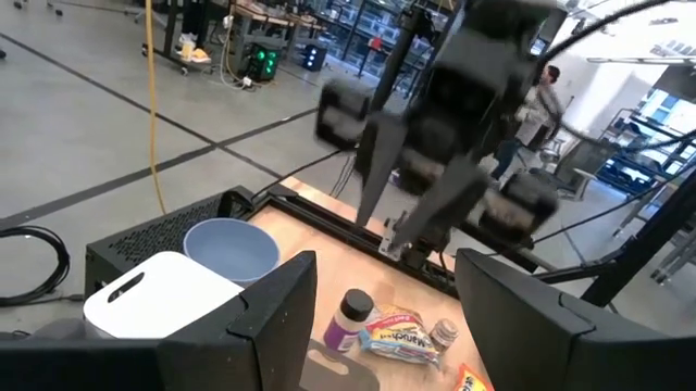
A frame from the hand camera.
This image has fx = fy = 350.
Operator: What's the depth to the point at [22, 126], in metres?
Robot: about 2.076 metres
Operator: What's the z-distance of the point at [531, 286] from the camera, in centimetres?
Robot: about 7.6 centimetres
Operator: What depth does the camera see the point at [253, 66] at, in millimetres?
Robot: about 4518 millimetres
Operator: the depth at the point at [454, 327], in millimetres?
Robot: about 620 millimetres
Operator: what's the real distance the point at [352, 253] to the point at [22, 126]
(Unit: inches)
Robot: about 94.8 inches
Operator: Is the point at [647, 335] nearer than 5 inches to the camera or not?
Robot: yes
